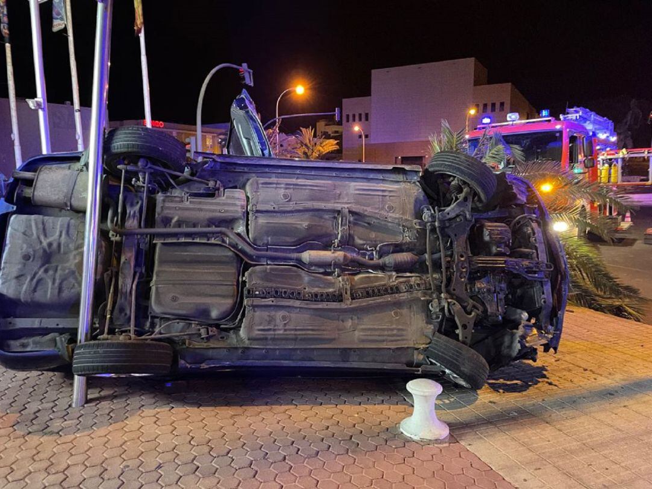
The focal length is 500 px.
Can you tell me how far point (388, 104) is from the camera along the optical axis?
1921 inches

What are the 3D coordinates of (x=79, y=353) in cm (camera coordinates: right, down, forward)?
(-178, 79, 361)

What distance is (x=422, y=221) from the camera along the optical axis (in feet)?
14.4

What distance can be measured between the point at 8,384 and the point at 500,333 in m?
4.41

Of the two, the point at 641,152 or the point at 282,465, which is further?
the point at 641,152

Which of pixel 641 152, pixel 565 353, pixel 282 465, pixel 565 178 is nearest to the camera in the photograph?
pixel 282 465

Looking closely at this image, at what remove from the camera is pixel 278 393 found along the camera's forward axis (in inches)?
176

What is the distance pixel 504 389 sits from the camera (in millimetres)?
4732

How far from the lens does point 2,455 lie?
10.8ft

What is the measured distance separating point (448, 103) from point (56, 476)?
155 ft

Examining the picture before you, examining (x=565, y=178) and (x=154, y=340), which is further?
(x=565, y=178)

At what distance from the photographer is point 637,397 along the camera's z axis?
4.49 m

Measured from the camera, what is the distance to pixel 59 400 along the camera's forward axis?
4.15 metres

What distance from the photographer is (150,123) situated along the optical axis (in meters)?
16.6

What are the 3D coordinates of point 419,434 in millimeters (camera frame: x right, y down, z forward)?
(684, 1399, 3678)

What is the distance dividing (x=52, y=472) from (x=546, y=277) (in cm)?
398

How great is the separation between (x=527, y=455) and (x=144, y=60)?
16.8 metres

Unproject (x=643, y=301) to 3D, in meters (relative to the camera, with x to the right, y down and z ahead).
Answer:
(5.16, 0.93, 8.14)

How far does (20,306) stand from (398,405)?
315 centimetres

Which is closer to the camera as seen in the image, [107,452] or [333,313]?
[107,452]

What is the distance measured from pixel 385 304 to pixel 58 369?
2920 millimetres

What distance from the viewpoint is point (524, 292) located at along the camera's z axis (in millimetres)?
4529

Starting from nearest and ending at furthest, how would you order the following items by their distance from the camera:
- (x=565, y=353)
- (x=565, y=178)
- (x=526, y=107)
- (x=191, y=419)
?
(x=191, y=419) < (x=565, y=353) < (x=565, y=178) < (x=526, y=107)
